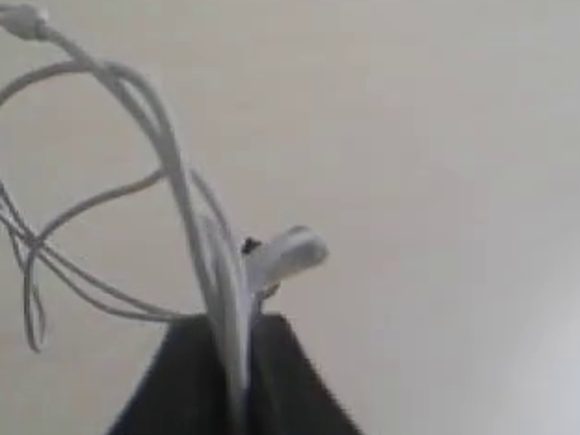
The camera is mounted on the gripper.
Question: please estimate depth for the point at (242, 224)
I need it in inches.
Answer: Its depth is about 21.2 inches.

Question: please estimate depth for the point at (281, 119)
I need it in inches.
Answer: Its depth is about 24.7 inches.

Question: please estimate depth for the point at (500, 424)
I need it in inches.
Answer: Its depth is about 19.7 inches.

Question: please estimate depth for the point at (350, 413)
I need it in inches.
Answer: Its depth is about 18.4 inches.

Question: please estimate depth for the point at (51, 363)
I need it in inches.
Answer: Its depth is about 16.6 inches.

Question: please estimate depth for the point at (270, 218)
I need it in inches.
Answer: Its depth is about 21.7 inches.

